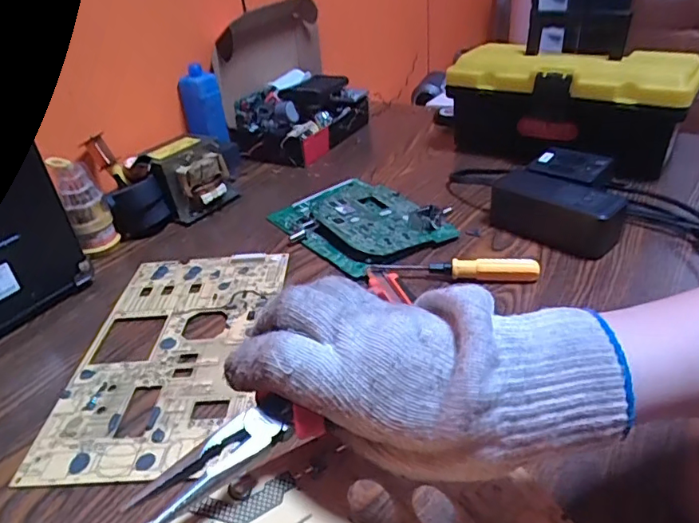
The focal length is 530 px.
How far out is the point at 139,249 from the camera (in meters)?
0.643

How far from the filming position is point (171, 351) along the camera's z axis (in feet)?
1.543

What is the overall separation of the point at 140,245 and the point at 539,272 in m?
0.457

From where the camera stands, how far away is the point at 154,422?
0.405 meters

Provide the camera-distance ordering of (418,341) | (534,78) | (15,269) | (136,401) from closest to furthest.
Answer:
1. (418,341)
2. (136,401)
3. (15,269)
4. (534,78)

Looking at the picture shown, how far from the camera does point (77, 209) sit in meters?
0.592

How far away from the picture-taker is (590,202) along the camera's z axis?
521mm

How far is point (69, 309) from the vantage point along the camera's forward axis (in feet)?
1.789

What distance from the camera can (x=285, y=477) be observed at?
0.237 meters

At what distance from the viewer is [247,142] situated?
80.8 cm

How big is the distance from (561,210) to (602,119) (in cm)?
16.6

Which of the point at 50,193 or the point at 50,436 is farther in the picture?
the point at 50,193

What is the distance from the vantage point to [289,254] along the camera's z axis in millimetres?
586

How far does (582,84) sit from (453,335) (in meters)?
0.507

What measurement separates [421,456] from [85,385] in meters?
0.341

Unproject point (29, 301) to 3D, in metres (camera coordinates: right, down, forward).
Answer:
(-0.308, 0.039, 0.516)

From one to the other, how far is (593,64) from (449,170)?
209mm

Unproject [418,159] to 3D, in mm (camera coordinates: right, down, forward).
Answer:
(101, -150, 780)

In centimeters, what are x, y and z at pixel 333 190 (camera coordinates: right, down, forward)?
(-2.1, -9.3, 69.8)

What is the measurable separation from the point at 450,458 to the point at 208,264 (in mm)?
429

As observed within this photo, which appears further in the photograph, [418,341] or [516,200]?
[516,200]

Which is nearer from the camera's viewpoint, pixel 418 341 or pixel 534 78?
pixel 418 341

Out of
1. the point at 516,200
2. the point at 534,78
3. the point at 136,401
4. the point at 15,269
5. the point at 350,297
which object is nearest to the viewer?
the point at 350,297
